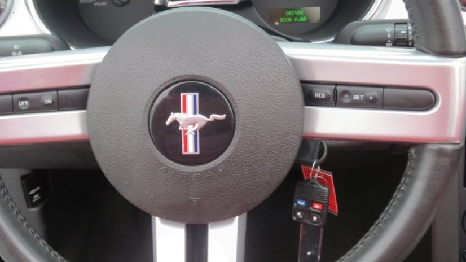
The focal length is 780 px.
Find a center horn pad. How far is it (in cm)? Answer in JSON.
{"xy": [194, 115], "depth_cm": 52.6}
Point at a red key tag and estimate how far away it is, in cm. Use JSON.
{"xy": [324, 182], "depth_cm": 64.8}
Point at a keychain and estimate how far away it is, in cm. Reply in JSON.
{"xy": [312, 206], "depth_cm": 62.6}
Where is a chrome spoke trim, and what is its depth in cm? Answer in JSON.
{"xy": [298, 53], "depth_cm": 54.3}
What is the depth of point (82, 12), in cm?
94.9
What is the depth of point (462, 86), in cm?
51.7
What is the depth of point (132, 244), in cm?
105.6
